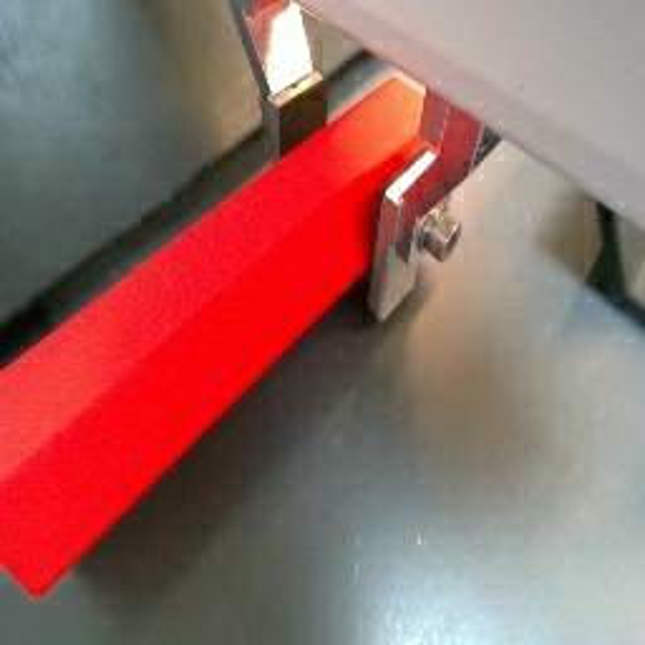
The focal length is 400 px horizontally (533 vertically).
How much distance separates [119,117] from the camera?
0.147 metres

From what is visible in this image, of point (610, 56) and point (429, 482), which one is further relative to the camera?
point (429, 482)

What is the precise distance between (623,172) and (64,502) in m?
0.117

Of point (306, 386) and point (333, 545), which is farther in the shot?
point (306, 386)

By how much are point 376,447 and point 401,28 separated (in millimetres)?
85

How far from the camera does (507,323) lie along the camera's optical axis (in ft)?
0.470

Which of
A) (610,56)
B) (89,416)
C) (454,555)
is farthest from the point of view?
(454,555)

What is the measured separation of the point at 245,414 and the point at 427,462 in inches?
2.26

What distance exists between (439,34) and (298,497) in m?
0.093

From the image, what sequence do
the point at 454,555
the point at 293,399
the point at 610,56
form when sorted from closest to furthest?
the point at 610,56, the point at 454,555, the point at 293,399

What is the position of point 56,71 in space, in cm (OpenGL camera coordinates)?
(-9.1, 6.7, -13.8)

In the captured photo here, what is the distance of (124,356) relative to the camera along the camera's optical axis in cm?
9.2

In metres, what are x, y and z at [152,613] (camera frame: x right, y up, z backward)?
(-0.042, -0.056, -0.101)

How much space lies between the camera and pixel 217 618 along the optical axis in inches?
3.96

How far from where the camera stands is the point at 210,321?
100 mm

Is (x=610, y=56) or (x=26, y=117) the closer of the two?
(x=610, y=56)

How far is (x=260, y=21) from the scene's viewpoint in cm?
12.6

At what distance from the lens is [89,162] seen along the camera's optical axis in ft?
0.468

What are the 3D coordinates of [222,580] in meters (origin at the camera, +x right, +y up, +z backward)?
(-0.025, -0.051, -0.105)

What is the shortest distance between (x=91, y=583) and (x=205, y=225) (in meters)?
0.078

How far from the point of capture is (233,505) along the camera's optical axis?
11.3 centimetres

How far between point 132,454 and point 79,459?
0.012 metres

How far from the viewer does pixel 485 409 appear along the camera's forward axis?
0.128 meters
